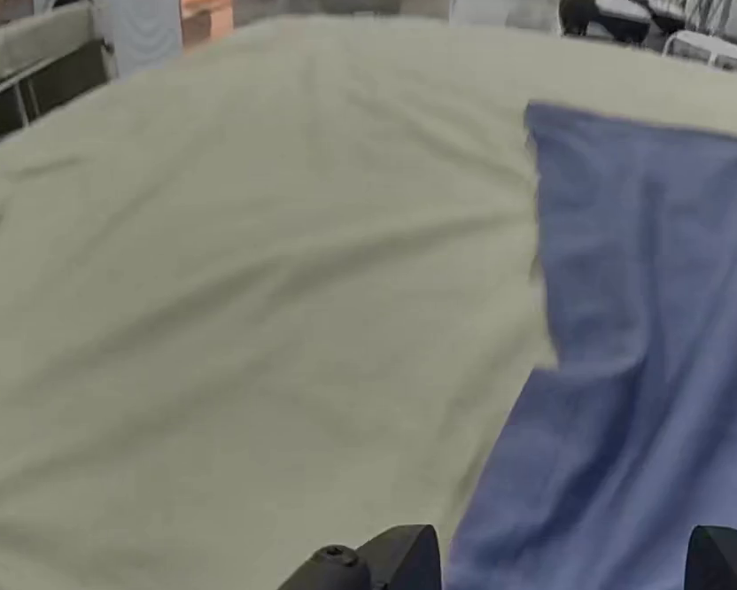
Q: delta depth the spot at pixel (x=709, y=74) vs the spot at pixel (x=437, y=352)?
A: approximately 52.6 cm
Q: If I'm looking through this camera, how far away is the spot at pixel (x=282, y=499)?
A: approximately 17.0 cm
Q: So is the spot at pixel (x=675, y=40) further from the camera than 80 cm, would you say? Return a boolean.
A: true
Q: what depth is the spot at pixel (x=182, y=190) at
A: approximately 36.2 cm
Q: Find the distance between the spot at pixel (x=659, y=10) and the camera.
A: approximately 369.1 cm
Q: depth from camera for the spot at pixel (x=556, y=79)
A: approximately 57.6 cm
